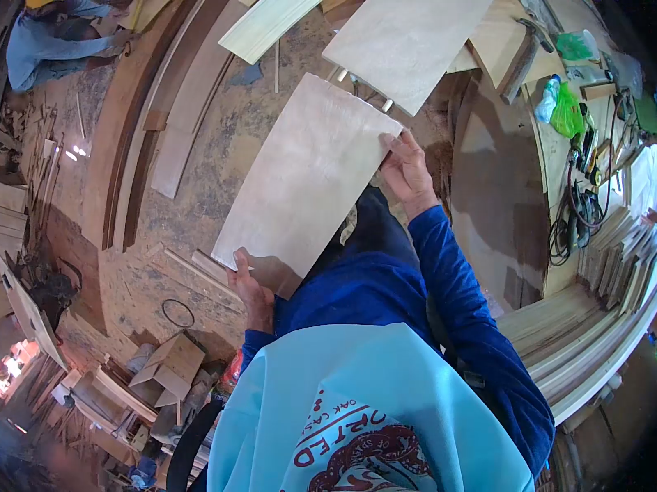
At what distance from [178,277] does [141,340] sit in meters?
1.204

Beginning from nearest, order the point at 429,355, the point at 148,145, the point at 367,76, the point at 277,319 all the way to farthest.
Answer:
the point at 429,355 → the point at 367,76 → the point at 277,319 → the point at 148,145

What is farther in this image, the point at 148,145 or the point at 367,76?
the point at 148,145

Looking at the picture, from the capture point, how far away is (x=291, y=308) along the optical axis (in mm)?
494

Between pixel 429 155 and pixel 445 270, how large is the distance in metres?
1.080

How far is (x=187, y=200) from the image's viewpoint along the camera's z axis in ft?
4.352

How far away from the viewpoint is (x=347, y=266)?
1.694ft

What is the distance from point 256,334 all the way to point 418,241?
35.0 centimetres

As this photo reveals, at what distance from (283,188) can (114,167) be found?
1323 mm

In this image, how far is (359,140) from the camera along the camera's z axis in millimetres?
417

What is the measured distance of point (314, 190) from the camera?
451 millimetres

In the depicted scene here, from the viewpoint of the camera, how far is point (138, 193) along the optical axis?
125.6 centimetres

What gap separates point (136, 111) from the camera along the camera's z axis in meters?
0.949

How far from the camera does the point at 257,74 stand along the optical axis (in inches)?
41.02

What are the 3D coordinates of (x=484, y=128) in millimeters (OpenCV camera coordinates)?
(590, -425, 730)

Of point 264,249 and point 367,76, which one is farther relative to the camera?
point 264,249

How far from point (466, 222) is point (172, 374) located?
2088 mm

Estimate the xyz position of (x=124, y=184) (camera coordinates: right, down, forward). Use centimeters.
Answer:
(-122.7, -38.2, 113.1)

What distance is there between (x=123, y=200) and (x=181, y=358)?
1.175 metres

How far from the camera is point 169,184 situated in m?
1.276

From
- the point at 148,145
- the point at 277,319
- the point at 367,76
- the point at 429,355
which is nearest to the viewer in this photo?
the point at 429,355

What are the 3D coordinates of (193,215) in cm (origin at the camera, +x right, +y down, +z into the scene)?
(-82.5, -18.6, 138.1)

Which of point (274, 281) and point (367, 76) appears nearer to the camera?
point (367, 76)
